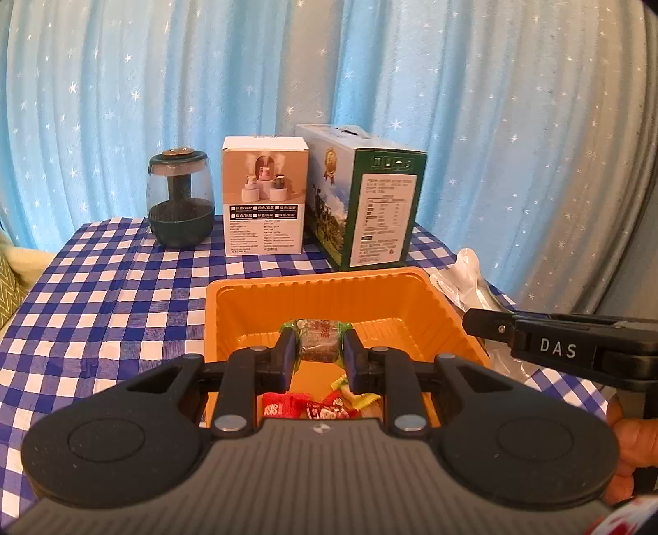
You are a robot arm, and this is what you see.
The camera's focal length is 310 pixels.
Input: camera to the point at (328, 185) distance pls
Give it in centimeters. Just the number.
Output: 47.7
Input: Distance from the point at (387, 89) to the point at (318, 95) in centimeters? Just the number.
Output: 17.0
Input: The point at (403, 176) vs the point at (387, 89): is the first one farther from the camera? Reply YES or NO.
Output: NO
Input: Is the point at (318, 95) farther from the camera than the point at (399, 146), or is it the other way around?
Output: point at (318, 95)
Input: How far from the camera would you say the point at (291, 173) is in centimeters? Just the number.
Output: 46.2
